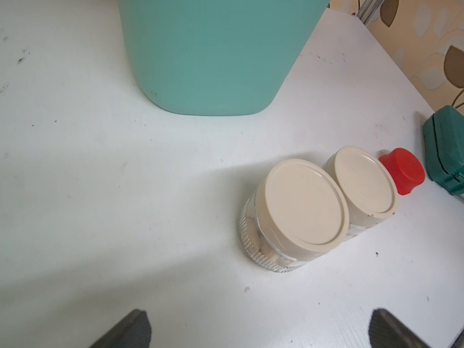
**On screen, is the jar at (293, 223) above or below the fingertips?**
In the picture, the jar at (293, 223) is above the fingertips.

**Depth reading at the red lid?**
It's about 0.350 m away.

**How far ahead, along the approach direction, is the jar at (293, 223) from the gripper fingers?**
Approximately 0.080 m.

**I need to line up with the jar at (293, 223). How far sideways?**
0.025 m to the right, roughly.

